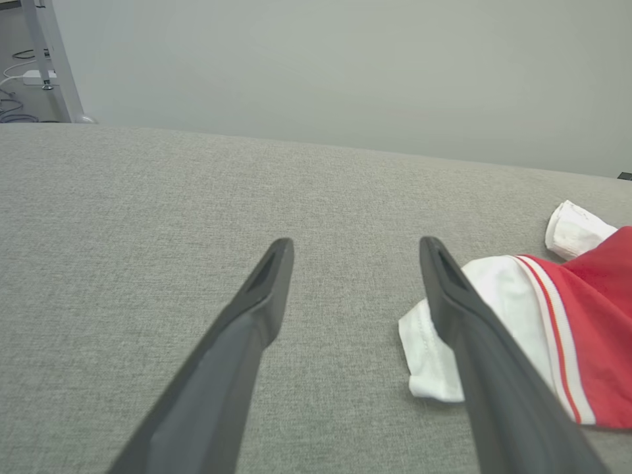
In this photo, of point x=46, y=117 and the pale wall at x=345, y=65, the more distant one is point x=46, y=117.
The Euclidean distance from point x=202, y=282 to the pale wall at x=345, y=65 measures 0.483 m.
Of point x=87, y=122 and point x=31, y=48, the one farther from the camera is point x=31, y=48.
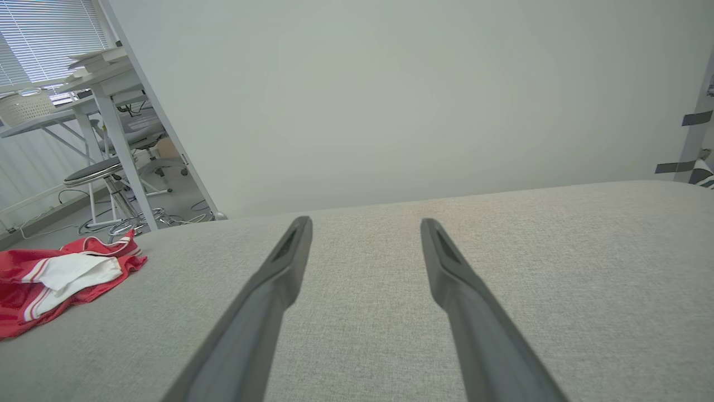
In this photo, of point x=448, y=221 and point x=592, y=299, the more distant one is point x=448, y=221.
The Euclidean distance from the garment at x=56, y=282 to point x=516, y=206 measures 0.692 m.
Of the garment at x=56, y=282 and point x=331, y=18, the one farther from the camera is point x=331, y=18.
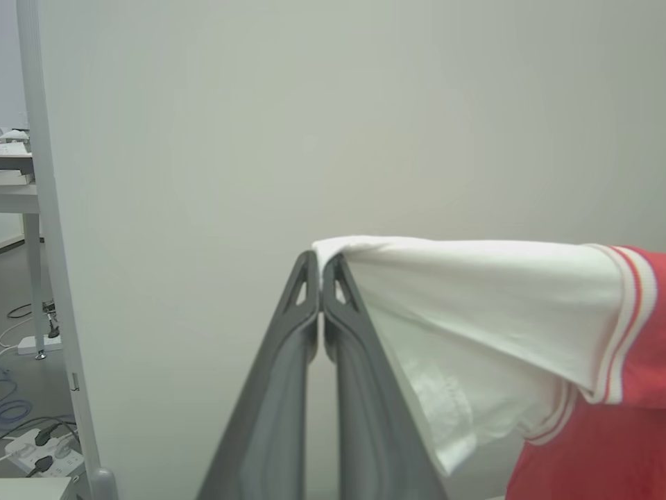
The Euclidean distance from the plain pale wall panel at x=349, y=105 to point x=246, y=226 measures 0.234 m.
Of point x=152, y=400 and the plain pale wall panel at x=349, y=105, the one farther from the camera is point x=152, y=400.
